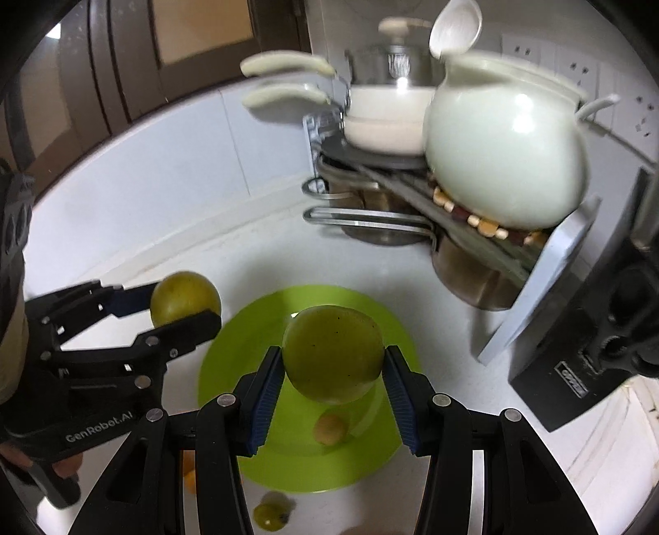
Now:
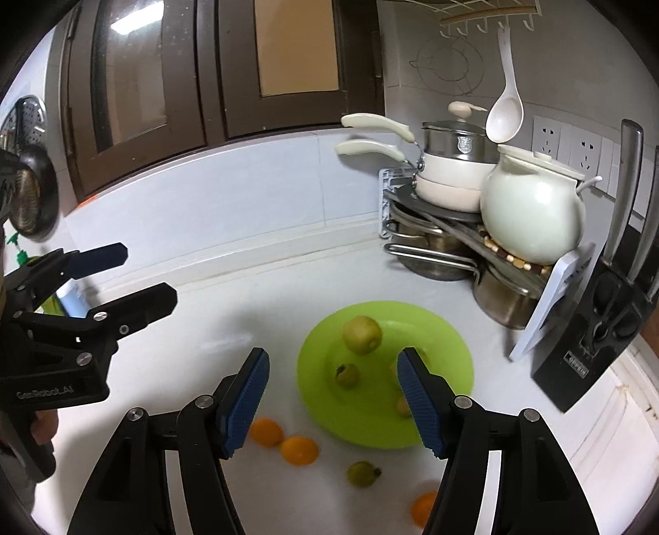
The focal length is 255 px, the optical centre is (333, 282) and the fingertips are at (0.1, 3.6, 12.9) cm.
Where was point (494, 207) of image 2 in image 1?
[444, 142]
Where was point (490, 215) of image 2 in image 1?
[438, 155]
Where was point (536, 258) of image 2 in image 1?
[517, 220]
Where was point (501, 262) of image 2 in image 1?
[459, 228]
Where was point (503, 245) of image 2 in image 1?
[462, 201]
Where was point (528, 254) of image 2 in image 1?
[503, 213]
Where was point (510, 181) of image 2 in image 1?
[464, 100]
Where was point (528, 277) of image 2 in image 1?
[503, 249]
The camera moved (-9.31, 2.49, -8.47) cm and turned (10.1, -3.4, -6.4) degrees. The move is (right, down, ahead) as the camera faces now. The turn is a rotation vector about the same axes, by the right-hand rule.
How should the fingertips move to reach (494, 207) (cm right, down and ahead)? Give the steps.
Match in image 1: (444, 142)
Lens distortion: too large to triangulate
Depth by eye ≈ 24.9 cm
Right of the camera ≈ 19.2 cm
Down from the camera ≈ -9.0 cm
Offset = (right, down, depth) − fingertips = (19.2, -9.0, 24.9) − (0.1, 3.6, 12.9) = (19.1, -12.6, 12.0) cm
Between the fingers? no
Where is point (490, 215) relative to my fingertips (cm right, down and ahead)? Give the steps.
Match in image 1: (438, 155)
Lens distortion: too large to triangulate
Depth by eye ≈ 26.2 cm
Right of the camera ≈ 19.3 cm
Down from the camera ≈ -8.3 cm
Offset = (right, down, depth) − fingertips = (19.3, -8.3, 26.2) − (0.1, 3.6, 12.9) = (19.2, -11.9, 13.3) cm
Between the fingers? no
